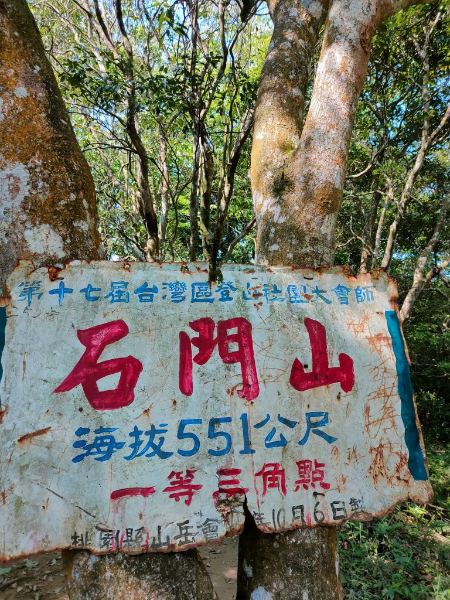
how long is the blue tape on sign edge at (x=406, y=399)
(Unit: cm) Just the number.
24

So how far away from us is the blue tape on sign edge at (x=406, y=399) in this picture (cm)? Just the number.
68

